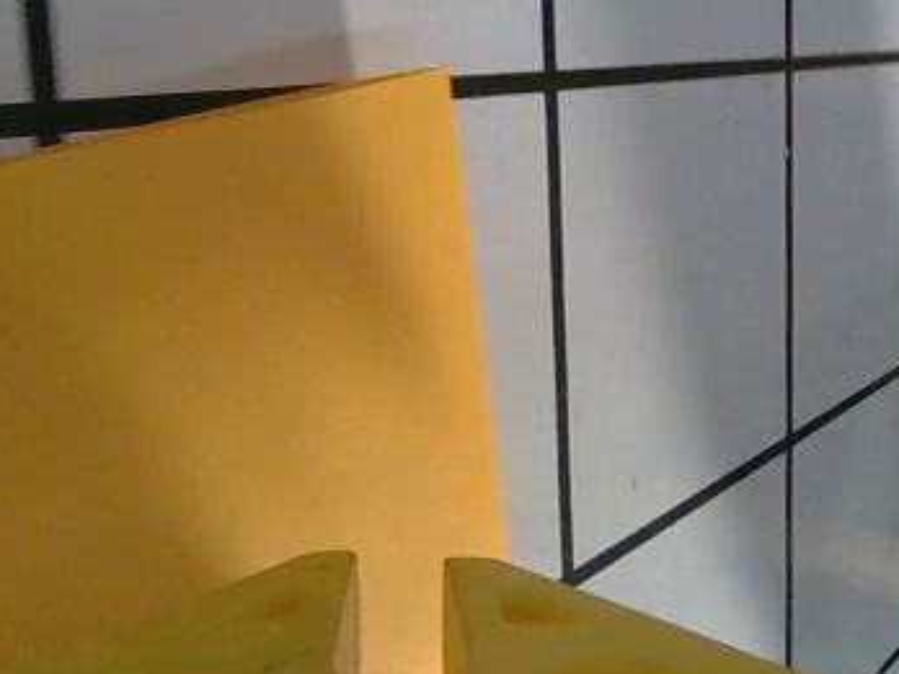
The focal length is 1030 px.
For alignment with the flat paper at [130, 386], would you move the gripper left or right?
Left

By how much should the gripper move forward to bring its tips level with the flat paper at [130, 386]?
1.6 inches

